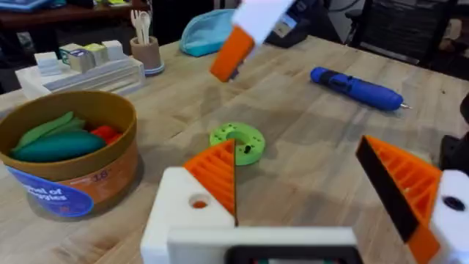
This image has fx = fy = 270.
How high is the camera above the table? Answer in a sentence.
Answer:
The camera is at 0.282m.
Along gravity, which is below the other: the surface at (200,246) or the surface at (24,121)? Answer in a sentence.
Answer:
The surface at (24,121) is lower.
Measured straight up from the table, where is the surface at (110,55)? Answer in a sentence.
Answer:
Its height is 0.063m.
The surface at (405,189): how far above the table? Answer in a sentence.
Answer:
It's 0.212m up.
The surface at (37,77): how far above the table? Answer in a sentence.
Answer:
It's 0.051m up.
